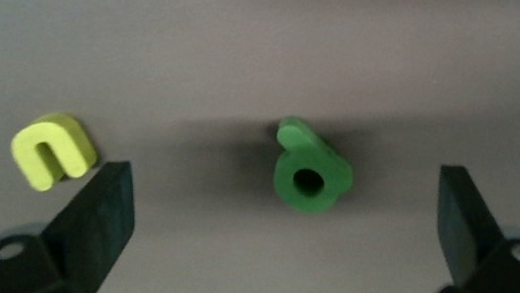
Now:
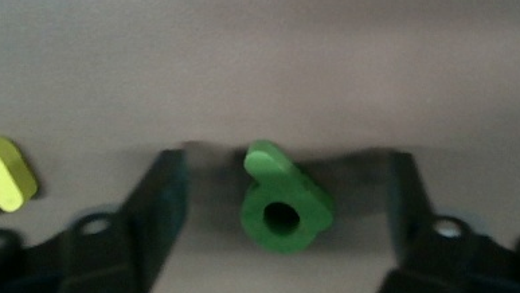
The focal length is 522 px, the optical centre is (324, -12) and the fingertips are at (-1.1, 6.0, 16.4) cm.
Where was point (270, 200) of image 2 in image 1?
[299, 167]
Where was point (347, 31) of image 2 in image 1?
[364, 18]
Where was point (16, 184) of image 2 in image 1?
[81, 154]
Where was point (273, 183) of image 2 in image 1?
[301, 152]
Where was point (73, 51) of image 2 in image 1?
[127, 41]
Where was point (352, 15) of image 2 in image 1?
[369, 3]
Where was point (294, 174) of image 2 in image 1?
[319, 145]
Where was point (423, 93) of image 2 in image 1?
[433, 71]
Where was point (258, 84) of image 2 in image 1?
[288, 67]
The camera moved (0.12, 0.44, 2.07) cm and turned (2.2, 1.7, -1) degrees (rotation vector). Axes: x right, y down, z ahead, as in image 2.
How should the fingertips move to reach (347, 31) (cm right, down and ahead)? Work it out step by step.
In image 1: (364, 18)
Lens distortion: small
Corrected for the turn = (364, 18) rotated by (-2.2, -1.7, 1) degrees = (348, 39)
Shift in y = 39 − 31 = 8 px, too small to triangulate
Depth by eye ≈ 15.0 cm
Right of the camera = (x − centre x) × depth ÷ focal length = (347 − 324) × 15.0 ÷ 522 = 0.7 cm
Down from the camera = (y − centre y) × depth ÷ focal length = (31 − (-12)) × 15.0 ÷ 522 = 1.2 cm
From the fingertips = (right, down, depth) − fingertips = (0.7, 1.2, 15.0) − (-1.1, 6.0, 16.4) = (1.8, -4.8, -1.4) cm
Between the fingers? no
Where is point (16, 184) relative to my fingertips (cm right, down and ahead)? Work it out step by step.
In image 1: (81, 154)
Lens distortion: small
Corrected for the turn = (81, 154) rotated by (-2.2, -1.7, 1) degrees = (55, 174)
Shift in x = 55 − 16 = 39 px
Pixels from centre = 55 − 324 = -269 px
Depth = (focal length × move right − pixels from centre × move ahead) ÷ shift = (522 × 0.12 − (-269) × 2.07) ÷ 39 = (62.64 − (-556.83)) ÷ 39 = 619.47 ÷ 39 = 15.9 cm
Right of the camera ≈ -9.5 cm
Down from the camera ≈ 6.1 cm
From the fingertips = (right, down, depth) − fingertips = (-9.5, 6.1, 15.9) − (-1.1, 6.0, 16.4) = (-8.4, 0.1, -0.5) cm
Between the fingers? no
